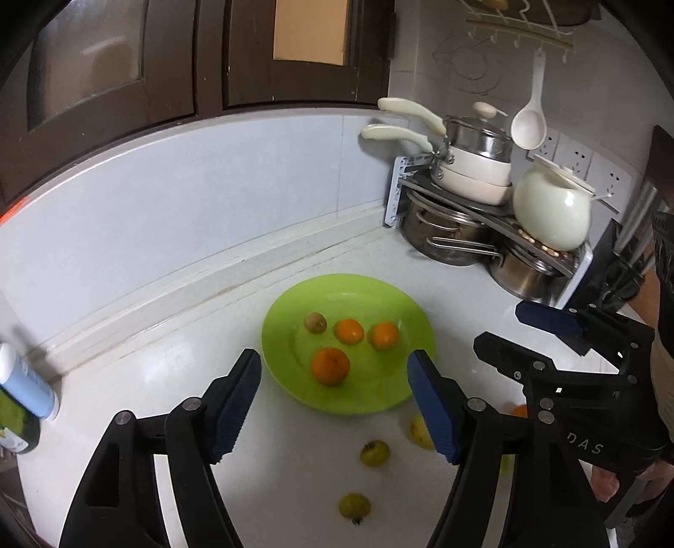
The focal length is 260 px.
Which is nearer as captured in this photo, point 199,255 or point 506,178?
point 199,255

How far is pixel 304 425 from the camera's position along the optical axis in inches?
9.69

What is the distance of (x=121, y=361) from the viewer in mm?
268

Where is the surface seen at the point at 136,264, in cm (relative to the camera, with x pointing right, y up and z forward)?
(-26.9, 2.9, 27.5)

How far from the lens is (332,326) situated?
346 millimetres

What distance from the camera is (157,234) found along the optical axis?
279 millimetres

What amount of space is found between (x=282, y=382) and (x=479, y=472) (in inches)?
9.64

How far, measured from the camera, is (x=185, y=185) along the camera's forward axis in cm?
27.3

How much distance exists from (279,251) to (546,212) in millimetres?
442

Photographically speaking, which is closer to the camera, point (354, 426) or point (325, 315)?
point (354, 426)

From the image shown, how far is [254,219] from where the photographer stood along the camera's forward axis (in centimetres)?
37.5

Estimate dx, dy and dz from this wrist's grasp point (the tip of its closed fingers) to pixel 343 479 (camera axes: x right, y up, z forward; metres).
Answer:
(0.009, -0.156, 0.072)

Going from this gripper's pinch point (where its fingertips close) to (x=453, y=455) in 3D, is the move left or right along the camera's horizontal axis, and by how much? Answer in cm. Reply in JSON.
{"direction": "right", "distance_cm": 3.6}

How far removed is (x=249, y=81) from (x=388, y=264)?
1.305 ft

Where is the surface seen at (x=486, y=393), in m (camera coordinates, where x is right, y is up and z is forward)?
(0.200, -0.142, 0.273)

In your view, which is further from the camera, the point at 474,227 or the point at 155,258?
the point at 474,227

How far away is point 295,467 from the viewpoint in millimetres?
209

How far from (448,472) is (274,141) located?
46.9cm

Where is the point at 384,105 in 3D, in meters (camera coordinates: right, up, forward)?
(0.080, 0.285, 0.329)

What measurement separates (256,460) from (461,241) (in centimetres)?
45.1

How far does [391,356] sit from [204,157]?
1.145 feet

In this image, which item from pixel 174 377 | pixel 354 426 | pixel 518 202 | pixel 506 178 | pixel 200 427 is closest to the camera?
pixel 200 427

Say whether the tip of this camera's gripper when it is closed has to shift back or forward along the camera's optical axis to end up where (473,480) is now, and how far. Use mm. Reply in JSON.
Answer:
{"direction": "back", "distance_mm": 88}

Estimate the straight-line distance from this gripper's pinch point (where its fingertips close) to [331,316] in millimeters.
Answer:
229

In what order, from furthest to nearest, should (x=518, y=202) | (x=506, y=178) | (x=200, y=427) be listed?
(x=506, y=178) → (x=518, y=202) → (x=200, y=427)

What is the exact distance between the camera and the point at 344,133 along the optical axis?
383 millimetres

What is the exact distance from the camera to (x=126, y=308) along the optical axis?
285 millimetres
